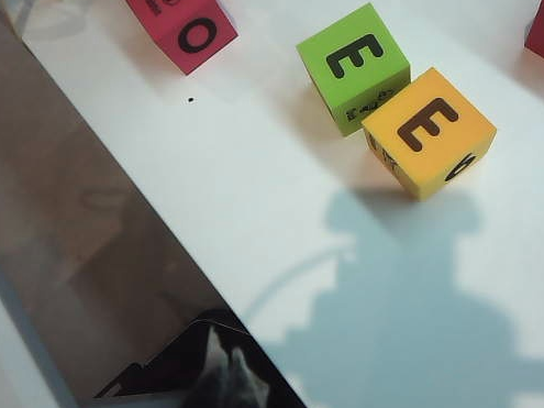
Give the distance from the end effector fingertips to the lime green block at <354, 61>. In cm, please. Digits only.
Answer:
22.8
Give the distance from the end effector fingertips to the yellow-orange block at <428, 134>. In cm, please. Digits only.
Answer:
20.4
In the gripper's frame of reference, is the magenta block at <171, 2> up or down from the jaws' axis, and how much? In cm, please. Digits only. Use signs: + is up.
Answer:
+0.3
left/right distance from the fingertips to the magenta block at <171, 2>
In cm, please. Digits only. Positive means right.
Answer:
-6.7
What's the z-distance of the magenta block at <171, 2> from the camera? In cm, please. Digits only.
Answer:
33.9
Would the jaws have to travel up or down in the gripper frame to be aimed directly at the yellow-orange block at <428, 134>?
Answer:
down
